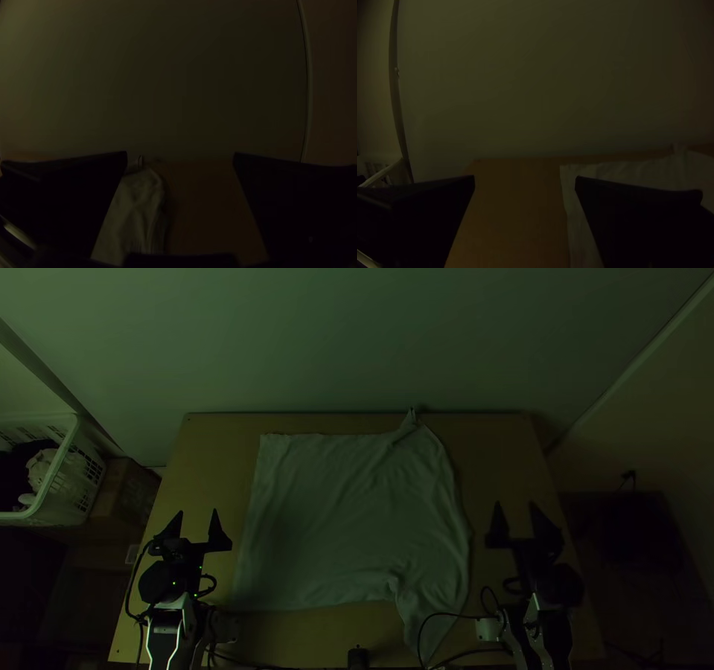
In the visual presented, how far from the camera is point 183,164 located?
57.6cm

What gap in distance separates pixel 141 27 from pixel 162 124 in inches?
13.78

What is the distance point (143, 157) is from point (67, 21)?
25.29 inches

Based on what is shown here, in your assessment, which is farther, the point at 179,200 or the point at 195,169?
the point at 195,169

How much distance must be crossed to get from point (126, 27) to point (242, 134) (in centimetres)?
57.2

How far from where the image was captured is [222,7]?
0.464 m

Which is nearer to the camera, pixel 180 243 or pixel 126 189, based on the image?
pixel 180 243

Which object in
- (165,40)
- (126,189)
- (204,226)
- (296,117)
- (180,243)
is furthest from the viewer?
(296,117)

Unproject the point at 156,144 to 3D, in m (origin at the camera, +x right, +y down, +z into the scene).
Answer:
(-0.081, 0.039, 0.611)

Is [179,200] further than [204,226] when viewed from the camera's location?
Yes

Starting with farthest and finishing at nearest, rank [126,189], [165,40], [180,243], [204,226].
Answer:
[165,40], [126,189], [204,226], [180,243]

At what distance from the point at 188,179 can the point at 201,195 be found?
8.9cm

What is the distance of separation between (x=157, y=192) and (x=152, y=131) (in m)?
0.243

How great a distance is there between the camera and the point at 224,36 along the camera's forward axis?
1.631ft

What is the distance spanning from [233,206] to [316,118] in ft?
1.863

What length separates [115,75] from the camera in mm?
542

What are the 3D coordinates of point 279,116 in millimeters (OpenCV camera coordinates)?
(392, -57, 578)

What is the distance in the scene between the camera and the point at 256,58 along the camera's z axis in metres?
0.516

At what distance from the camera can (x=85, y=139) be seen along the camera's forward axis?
0.614 metres

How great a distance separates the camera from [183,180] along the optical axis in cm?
47.6

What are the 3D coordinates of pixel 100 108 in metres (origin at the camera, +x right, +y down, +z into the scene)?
(-0.288, -0.088, 0.576)

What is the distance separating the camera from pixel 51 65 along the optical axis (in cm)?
52.7

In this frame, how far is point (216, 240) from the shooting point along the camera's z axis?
0.851ft
